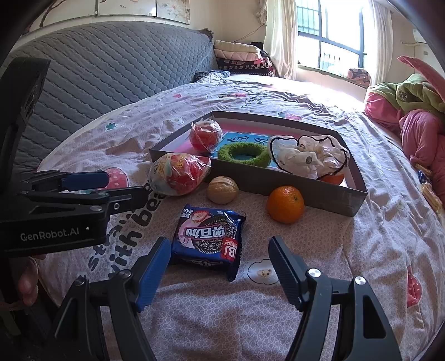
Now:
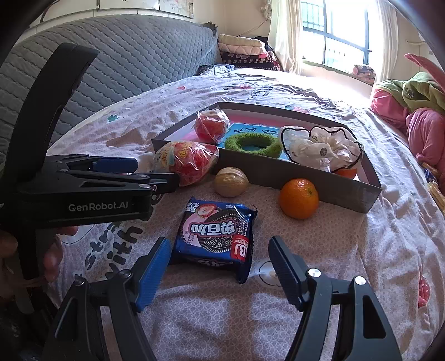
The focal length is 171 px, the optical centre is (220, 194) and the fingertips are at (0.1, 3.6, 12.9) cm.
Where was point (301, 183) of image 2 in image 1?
[286, 190]
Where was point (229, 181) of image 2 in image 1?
[220, 189]
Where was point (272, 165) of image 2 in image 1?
[260, 174]
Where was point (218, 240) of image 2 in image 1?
[210, 243]
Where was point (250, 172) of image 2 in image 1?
[241, 180]
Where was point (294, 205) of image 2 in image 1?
[280, 210]
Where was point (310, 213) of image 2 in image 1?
[296, 217]
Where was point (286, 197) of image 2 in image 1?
[273, 203]
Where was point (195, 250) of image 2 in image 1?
[189, 252]
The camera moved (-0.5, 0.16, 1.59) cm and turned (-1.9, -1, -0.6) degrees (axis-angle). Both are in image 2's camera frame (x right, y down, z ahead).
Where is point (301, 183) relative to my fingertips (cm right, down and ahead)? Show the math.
Same point in image 1: (286, 190)
Lens distortion: too large to triangulate
Depth ≈ 14.6 cm
Right of the camera ≈ 7.4 cm
Down from the camera ≈ -1.0 cm
From the fingertips = (right, down, depth) − fingertips = (7.4, -1.0, 14.6) − (0.1, 3.6, 12.9) = (7.3, -4.6, 1.7) cm
Is that point where the fingertips would close? no
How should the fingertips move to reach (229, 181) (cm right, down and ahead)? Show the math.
Same point in image 1: (220, 189)
Lens distortion: small
Without the rotation = (220, 189) rotated by (1.9, 1, 0.6) degrees = (223, 183)
Disparity in x = 223 − 229 = -6 px, too small to triangulate
Depth ≈ 16.1 cm
Right of the camera = (x − centre x) × depth / focal length = (229 − 220) × 16.1 / 171 = 0.8 cm
Down from the camera = (y − centre y) × depth / focal length = (181 − 194) × 16.1 / 171 = -1.2 cm
From the fingertips = (right, down, depth) − fingertips = (0.8, -1.2, 16.1) − (0.1, 3.6, 12.9) = (0.7, -4.8, 3.2) cm
Is that point where the fingertips would close? no
